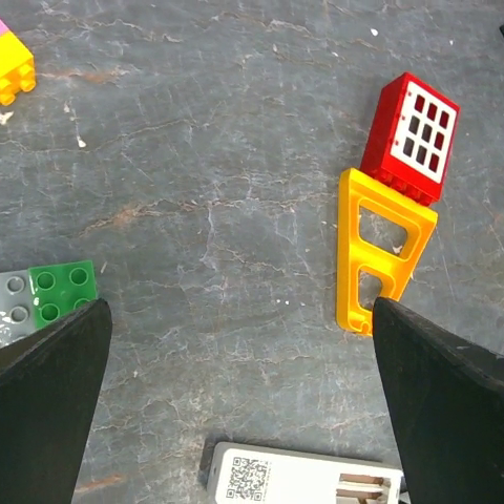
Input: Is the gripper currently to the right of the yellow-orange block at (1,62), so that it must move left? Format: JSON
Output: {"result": true}
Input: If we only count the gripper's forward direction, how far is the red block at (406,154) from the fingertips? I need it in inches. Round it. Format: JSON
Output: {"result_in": 8}
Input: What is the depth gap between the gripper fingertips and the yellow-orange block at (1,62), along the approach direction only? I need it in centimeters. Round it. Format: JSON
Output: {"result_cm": 17}
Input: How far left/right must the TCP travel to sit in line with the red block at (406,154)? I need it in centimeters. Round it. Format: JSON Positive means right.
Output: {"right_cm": 13}
